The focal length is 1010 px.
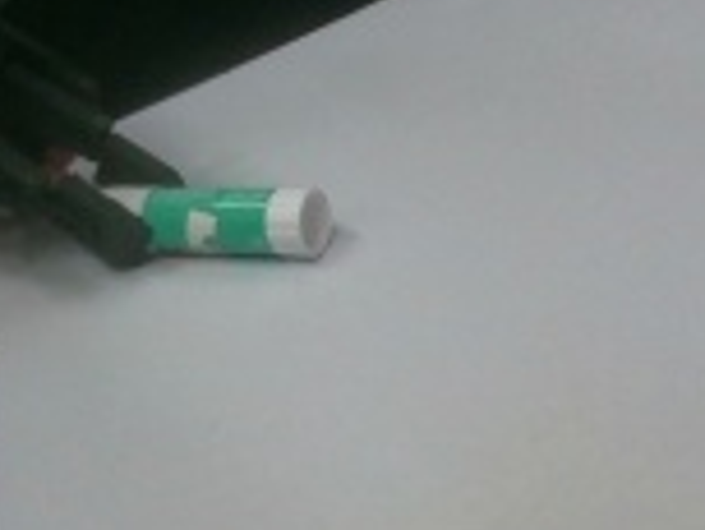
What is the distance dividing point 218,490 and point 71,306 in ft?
0.444

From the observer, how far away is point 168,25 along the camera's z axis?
3.075ft

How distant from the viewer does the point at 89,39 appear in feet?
2.936

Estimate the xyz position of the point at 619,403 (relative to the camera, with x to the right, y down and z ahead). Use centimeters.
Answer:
(7.4, 3.8, 27.4)

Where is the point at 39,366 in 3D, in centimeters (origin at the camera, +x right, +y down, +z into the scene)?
(-11.3, 3.7, 36.0)

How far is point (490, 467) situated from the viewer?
265 millimetres

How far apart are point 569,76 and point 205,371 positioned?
219mm

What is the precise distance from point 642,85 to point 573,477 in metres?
0.223

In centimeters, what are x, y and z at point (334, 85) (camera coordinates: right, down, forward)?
(-0.9, -8.8, 50.3)

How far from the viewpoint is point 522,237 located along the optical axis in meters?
0.352

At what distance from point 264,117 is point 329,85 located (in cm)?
3.7

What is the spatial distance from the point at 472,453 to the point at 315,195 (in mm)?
132

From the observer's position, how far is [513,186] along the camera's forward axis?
382 millimetres

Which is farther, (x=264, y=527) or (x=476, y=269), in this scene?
(x=476, y=269)

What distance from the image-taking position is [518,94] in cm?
44.6

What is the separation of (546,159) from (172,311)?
15.4cm

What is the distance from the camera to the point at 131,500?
29.0cm

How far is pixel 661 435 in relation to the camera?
260mm

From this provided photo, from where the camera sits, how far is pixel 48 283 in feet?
1.342
